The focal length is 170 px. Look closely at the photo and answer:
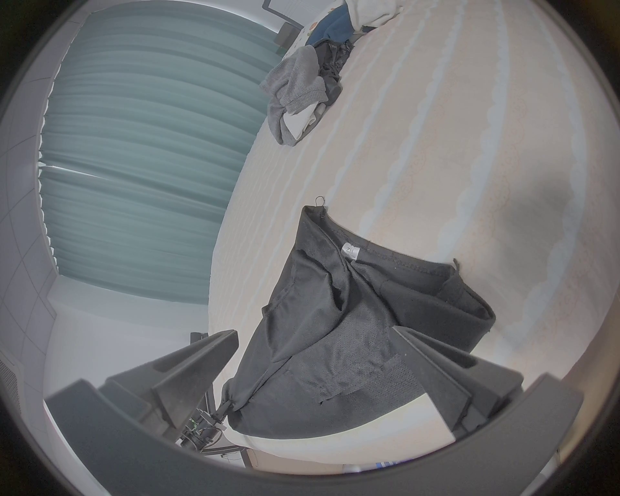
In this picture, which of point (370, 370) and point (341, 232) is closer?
point (370, 370)

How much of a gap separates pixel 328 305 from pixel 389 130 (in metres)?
0.20

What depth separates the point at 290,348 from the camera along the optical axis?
191 mm

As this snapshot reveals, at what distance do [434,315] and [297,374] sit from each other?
0.557ft

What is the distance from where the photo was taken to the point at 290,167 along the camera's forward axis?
34.9 centimetres

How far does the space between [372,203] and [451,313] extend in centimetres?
12.1

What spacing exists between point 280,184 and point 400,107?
29.0 cm

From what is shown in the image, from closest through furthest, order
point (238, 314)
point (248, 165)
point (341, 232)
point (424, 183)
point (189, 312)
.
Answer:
point (424, 183), point (341, 232), point (238, 314), point (248, 165), point (189, 312)

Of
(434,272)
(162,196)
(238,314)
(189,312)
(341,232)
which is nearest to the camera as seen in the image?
(434,272)

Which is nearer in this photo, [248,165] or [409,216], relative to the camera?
[409,216]

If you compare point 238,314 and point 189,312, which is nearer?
point 238,314

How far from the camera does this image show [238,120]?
1134 mm

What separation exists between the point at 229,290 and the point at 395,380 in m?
0.61

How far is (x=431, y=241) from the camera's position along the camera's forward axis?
0.11 m

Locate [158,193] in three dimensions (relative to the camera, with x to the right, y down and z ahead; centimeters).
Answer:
(-142.4, -51.9, 119.5)

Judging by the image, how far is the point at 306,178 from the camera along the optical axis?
11.12 inches

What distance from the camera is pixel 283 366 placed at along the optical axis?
7.93 inches

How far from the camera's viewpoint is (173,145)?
40.36 inches

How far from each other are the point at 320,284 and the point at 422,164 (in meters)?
0.16

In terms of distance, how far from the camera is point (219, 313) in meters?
0.70

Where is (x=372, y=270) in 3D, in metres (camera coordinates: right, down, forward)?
(0.053, 0.018, 0.137)

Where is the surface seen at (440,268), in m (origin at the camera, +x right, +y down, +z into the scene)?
(0.091, 0.014, 0.098)

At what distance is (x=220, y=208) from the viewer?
61.33 inches
